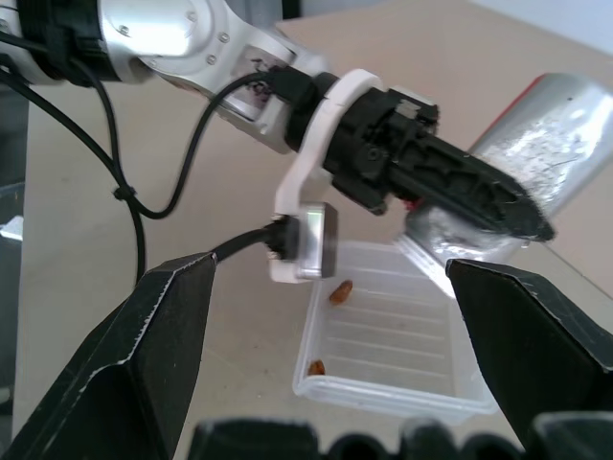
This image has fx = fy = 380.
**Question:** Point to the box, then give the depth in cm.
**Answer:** x=382, y=336, 26.8 centimeters

